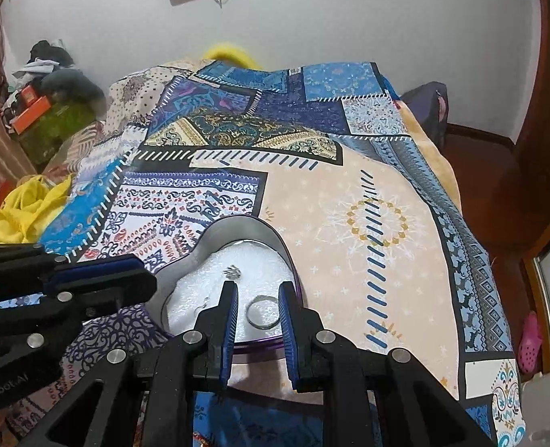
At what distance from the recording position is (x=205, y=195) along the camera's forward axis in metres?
0.229

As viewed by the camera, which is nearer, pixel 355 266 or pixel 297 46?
pixel 355 266

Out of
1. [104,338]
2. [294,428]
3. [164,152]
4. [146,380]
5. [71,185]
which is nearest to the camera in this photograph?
[146,380]

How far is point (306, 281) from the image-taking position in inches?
6.71

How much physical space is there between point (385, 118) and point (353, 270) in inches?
16.36

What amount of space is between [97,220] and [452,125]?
186.7 cm

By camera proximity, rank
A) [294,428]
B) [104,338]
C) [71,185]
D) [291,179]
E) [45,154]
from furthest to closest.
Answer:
[45,154] > [71,185] > [291,179] > [104,338] > [294,428]

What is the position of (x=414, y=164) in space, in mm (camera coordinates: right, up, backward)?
(227, 94, -349)

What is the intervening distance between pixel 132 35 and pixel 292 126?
4.675 feet

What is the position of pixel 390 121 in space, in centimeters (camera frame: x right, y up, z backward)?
(24.0, 20.8, -44.3)

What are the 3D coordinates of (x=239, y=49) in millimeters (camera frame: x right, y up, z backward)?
(-168, 927, -1082)

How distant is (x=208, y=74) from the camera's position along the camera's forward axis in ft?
1.901

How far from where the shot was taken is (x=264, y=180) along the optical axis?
0.783ft

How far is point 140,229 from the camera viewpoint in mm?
216

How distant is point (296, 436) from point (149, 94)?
61.1 centimetres

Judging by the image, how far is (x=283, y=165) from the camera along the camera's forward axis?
246 millimetres

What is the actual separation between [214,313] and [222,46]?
1.404 m

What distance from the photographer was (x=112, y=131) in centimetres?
47.8

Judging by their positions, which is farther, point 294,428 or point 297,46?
point 297,46

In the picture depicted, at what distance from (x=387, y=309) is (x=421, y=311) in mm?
26

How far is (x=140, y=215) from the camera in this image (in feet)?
0.749

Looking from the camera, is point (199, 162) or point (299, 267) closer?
point (299, 267)

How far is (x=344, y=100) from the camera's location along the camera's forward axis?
50.2 cm
